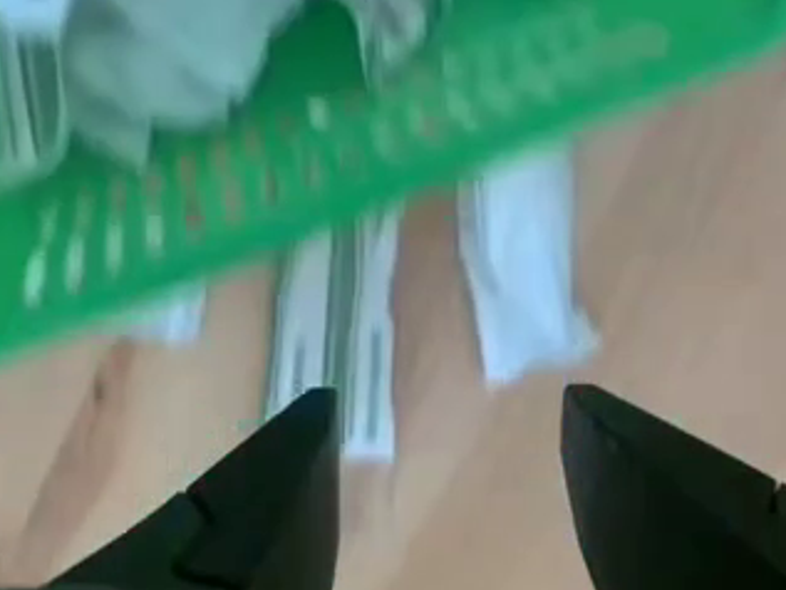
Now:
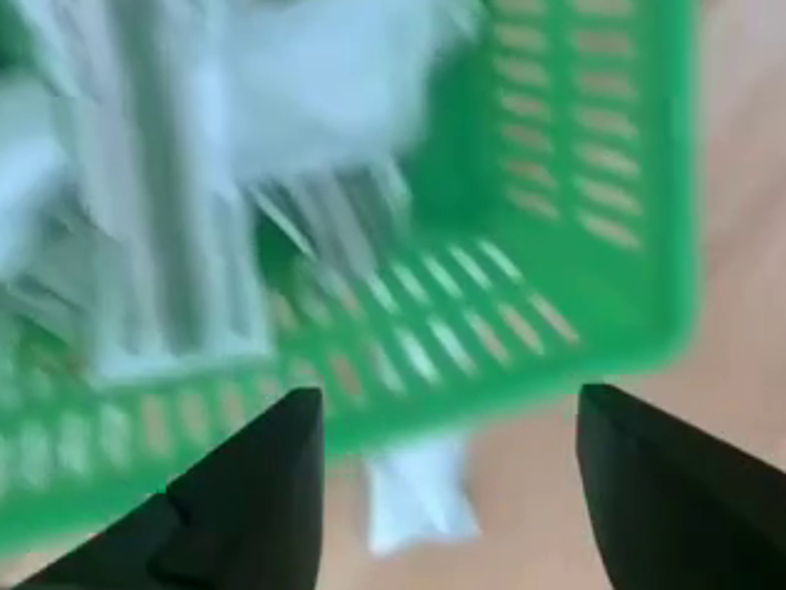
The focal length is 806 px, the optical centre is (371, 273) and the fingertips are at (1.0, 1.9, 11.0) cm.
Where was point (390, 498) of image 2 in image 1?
[495, 319]
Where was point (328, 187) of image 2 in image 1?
out of view
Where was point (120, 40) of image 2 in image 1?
out of view
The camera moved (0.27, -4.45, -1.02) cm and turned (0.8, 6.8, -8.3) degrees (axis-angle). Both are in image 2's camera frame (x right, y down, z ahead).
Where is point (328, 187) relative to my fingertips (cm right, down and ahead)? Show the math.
Match in image 1: out of view, so can't triangulate
Depth by eye ≈ 15.3 cm
Right of the camera = (x − centre x) × depth ÷ focal length = (328 − 371) × 15.3 ÷ 806 = -0.8 cm
Down from the camera = (y − centre y) × depth ÷ focal length = (187 − 273) × 15.3 ÷ 806 = -1.6 cm
Offset = (right, down, depth) − fingertips = (-0.8, -1.6, 15.3) − (1.0, 1.9, 11.0) = (-1.8, -3.5, 4.3) cm
Would closing now pinch that exact spot? no
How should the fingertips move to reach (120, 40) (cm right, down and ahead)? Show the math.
Match in image 1: out of view, so can't triangulate
Depth by eye ≈ 12.1 cm
Right of the camera = (x − centre x) × depth ÷ focal length = (120 − 371) × 12.1 ÷ 806 = -3.8 cm
Down from the camera = (y − centre y) × depth ÷ focal length = (40 − 273) × 12.1 ÷ 806 = -3.5 cm
Offset = (right, down, depth) − fingertips = (-3.8, -3.5, 12.1) − (1.0, 1.9, 11.0) = (-4.8, -5.4, 1.1) cm
Would closing now pinch that exact spot? no
